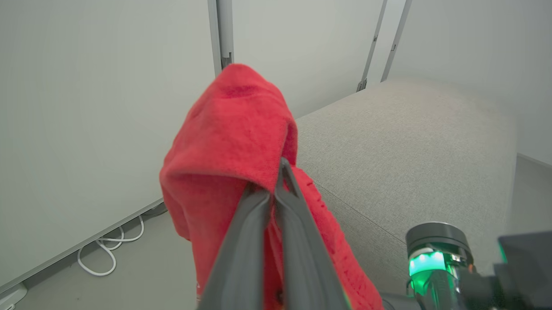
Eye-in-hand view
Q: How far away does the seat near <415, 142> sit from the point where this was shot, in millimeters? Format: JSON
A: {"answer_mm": 533}
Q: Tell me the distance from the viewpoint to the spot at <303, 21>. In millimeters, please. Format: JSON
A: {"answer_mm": 824}
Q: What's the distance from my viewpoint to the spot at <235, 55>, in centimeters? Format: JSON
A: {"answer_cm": 69}
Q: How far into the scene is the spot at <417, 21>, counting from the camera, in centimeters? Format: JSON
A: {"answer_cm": 113}
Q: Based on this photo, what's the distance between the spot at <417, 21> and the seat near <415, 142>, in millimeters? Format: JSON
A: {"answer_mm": 1016}
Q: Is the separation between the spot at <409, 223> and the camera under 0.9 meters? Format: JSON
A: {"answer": true}
